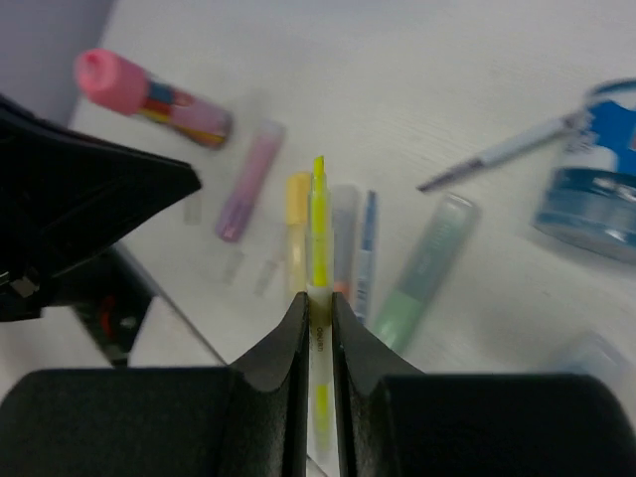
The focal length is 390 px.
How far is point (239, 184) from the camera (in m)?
0.353
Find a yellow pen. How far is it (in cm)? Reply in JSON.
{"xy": [321, 236], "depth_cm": 13.1}
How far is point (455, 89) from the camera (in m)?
0.269
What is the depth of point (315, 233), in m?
0.131
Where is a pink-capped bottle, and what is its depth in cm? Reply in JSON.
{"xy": [115, 83], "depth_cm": 28.8}
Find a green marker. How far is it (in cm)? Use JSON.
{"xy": [449, 228], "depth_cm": 25.1}
